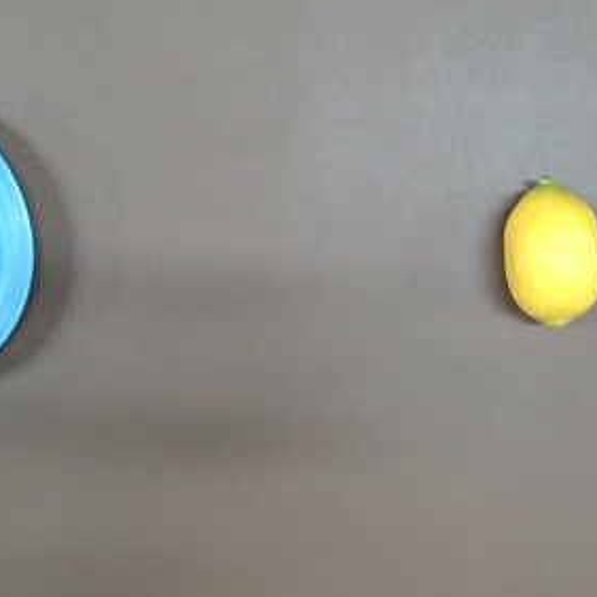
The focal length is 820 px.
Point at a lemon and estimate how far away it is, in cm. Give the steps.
Location: (555, 252)
Edges: (554, 181), (554, 327)
Span in pixels = 327 - 181 = 146 px
Physical span ~ 9.0 cm
Depth = focal length * physical span / span in pixels = 820 * 9.0 / 146 = 50.5 cm
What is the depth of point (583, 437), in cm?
57.5
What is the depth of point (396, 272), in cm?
55.2
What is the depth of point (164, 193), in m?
0.54
